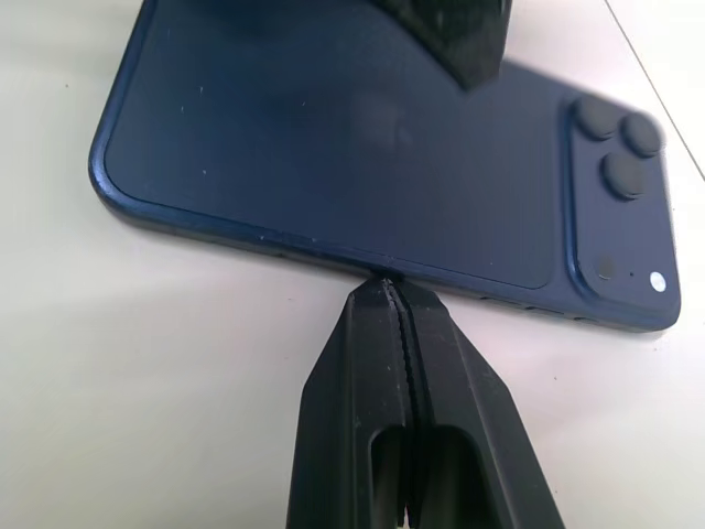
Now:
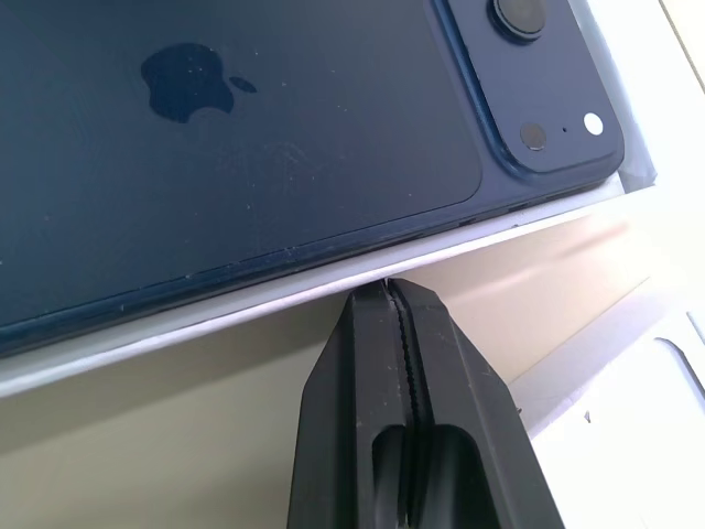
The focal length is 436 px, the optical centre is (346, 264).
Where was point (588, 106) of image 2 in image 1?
moved
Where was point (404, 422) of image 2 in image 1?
on the gripper
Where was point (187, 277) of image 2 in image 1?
moved
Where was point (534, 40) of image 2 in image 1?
moved
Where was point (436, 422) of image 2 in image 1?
on the gripper
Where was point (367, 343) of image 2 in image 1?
on the gripper
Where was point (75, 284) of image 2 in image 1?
moved
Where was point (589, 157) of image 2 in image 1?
moved
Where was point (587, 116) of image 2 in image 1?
moved
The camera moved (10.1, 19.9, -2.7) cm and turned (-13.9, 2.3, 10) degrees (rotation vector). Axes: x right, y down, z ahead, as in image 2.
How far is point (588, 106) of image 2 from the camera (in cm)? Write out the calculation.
Same point in image 1: it moved, so can't triangulate
Estimated depth: about 10.9 cm
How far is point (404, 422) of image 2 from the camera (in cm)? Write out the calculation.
Same point in image 1: it moves with the camera, so can't triangulate
Estimated depth: about 5.9 cm
